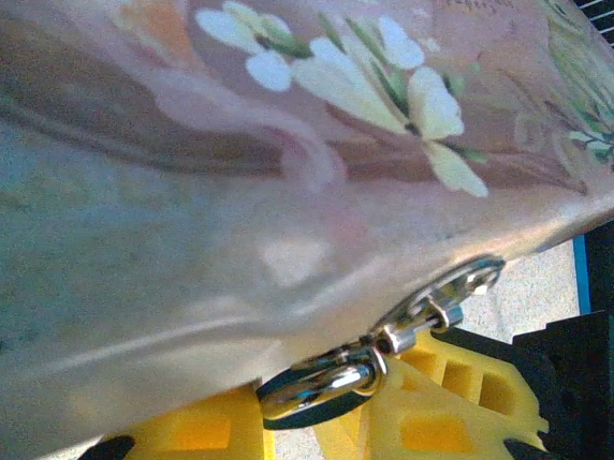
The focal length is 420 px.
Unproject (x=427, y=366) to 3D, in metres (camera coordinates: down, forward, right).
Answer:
(0.041, 0.123, 0.036)

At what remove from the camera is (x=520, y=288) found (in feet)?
1.351

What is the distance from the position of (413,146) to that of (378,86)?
1.2 cm

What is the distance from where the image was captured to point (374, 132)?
66 millimetres

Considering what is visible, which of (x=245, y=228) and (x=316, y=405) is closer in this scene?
(x=245, y=228)

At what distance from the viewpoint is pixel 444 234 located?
0.210 ft

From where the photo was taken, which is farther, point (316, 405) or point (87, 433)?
point (316, 405)

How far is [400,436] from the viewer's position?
65mm

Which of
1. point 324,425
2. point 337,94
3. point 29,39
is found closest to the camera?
point 29,39

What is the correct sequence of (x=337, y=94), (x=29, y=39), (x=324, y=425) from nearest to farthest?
(x=29, y=39), (x=337, y=94), (x=324, y=425)

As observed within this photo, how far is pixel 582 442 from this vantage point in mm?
119

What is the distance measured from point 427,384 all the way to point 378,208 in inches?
1.61

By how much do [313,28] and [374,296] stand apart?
0.043 m

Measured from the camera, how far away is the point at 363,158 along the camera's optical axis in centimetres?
6.2

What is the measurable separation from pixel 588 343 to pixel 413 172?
0.111 metres

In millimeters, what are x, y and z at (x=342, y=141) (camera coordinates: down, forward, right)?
(-13, 62, 5)

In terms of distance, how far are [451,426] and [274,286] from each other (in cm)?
4.2

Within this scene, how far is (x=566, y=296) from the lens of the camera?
0.491 metres

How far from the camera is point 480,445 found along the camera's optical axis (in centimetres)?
6.0

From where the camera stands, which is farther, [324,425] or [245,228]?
[324,425]

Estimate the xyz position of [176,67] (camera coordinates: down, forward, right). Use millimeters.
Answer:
(-20, 52, -16)

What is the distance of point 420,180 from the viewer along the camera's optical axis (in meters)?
0.066

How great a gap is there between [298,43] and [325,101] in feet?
0.034
